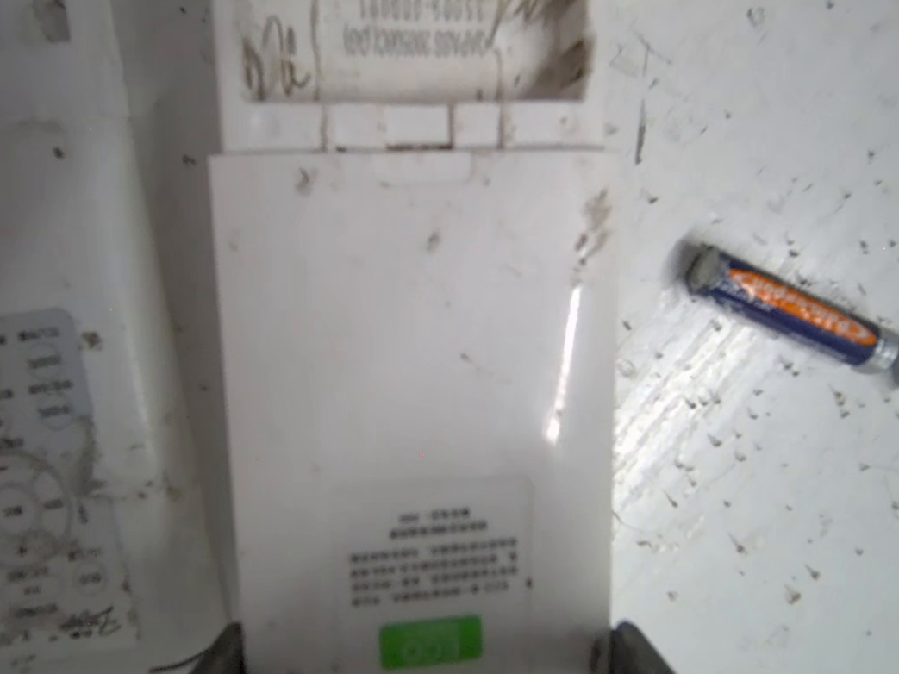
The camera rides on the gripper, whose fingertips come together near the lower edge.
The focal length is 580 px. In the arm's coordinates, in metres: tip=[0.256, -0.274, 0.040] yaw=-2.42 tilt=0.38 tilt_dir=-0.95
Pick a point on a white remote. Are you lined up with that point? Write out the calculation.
White remote: pixel (410, 350)
Going straight down, the gripper lands at: (423, 653)
Error right in the image ≈ -0.002 m
Error up in the image ≈ 0.048 m
Image right, in the arm's axes = (cos(yaw), sin(yaw)) = (cos(-2.42), sin(-2.42)) = (-0.751, -0.661)
Image up, in the arm's axes = (-sin(yaw), cos(yaw)) = (0.661, -0.751)
Move = error right × image right + error up × image up = -0.002 × (-0.751, -0.661) + 0.048 × (0.661, -0.751) = (0.033, -0.035) m
New position = tip + move = (0.256, -0.274) + (0.033, -0.035) = (0.289, -0.309) m
Length of the move = √(0.033² + (-0.035)²) = 0.048 m
Lined up (within 0.02 m)? 0.048 ≥ 0.02, so no
